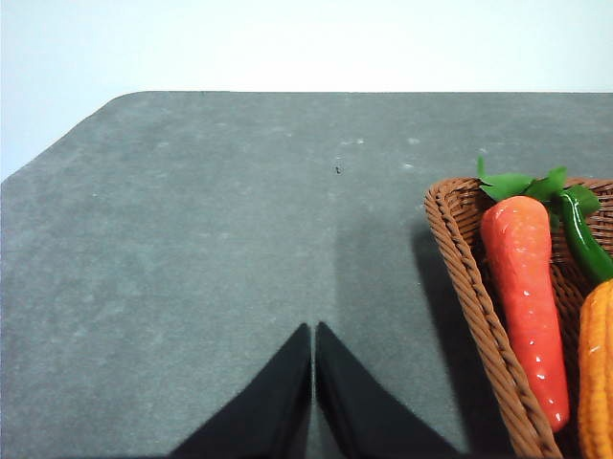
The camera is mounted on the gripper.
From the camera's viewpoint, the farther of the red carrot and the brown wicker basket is the brown wicker basket.
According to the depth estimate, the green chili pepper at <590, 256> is 0.28 m from the camera.
